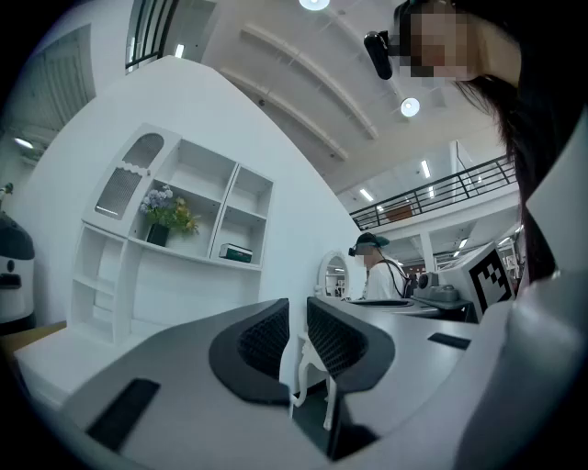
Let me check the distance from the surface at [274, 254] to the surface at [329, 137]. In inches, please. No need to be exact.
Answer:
Measured in 3D, the distance from the surface at [274, 254] to the surface at [329, 137] is 209 in.
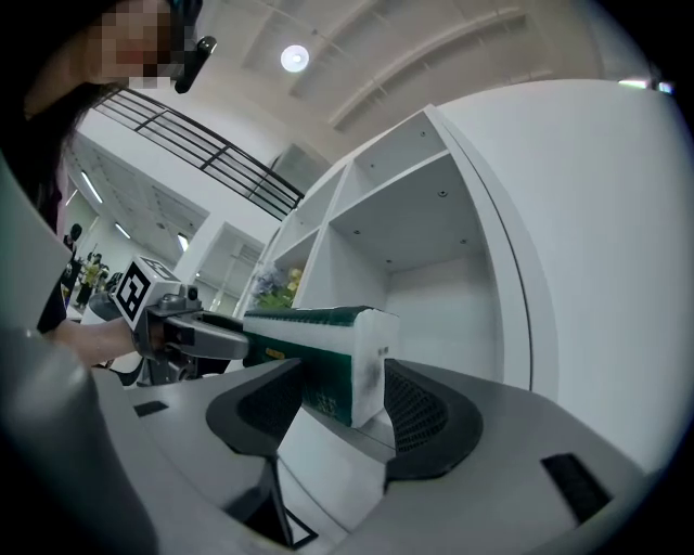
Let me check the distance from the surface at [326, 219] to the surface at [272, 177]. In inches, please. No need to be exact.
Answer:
Measured in 3D, the distance from the surface at [326, 219] to the surface at [272, 177] is 123 in.
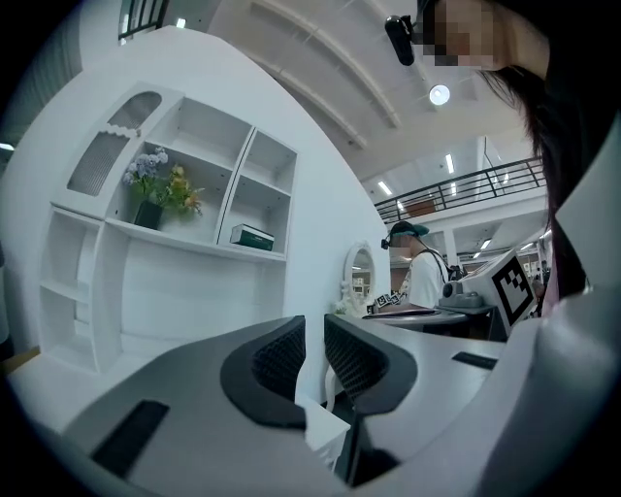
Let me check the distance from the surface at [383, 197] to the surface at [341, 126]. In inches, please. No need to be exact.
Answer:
Measured in 3D, the distance from the surface at [383, 197] to the surface at [341, 126] is 116 in.
